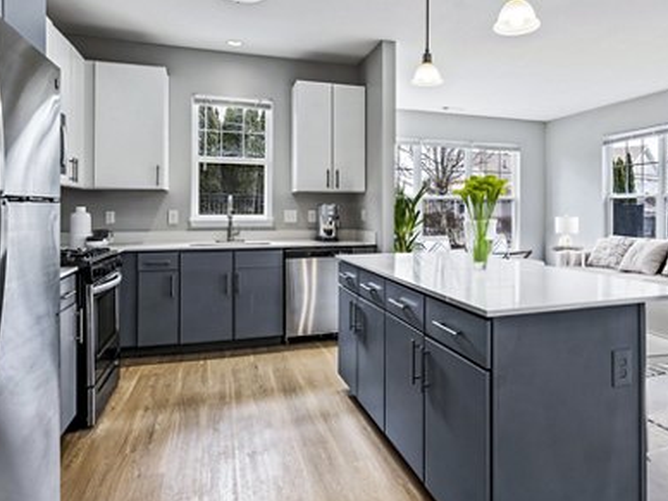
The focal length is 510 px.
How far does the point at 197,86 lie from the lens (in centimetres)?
473

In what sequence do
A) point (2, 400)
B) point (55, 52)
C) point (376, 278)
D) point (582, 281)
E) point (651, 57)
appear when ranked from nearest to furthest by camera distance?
point (2, 400) < point (582, 281) < point (376, 278) < point (55, 52) < point (651, 57)

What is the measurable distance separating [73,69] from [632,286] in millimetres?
3922

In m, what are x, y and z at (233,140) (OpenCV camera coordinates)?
(-0.93, -1.05, 4.91)

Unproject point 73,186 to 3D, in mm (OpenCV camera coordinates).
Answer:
(-1940, -495, 4098)

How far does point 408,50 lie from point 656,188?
386 centimetres

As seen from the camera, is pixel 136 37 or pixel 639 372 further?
pixel 136 37

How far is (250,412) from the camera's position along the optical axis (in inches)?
122

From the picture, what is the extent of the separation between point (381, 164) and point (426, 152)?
318 cm

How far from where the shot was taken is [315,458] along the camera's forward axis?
2471mm

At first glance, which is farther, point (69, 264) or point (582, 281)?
point (69, 264)

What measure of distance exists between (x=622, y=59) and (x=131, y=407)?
496cm

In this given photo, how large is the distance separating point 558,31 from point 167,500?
4055mm

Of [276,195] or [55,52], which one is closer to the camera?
[55,52]

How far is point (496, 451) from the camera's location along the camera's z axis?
151 centimetres

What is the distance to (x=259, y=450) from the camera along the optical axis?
102 inches

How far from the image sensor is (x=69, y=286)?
2.80 meters

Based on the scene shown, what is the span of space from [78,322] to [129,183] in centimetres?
179

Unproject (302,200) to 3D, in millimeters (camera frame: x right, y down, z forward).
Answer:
(-290, -495, 5006)

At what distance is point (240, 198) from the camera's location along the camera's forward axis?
4.95 metres

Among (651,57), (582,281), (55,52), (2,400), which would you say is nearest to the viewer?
(2,400)

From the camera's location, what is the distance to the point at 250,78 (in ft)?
15.8

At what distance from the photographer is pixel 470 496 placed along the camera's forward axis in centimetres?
164
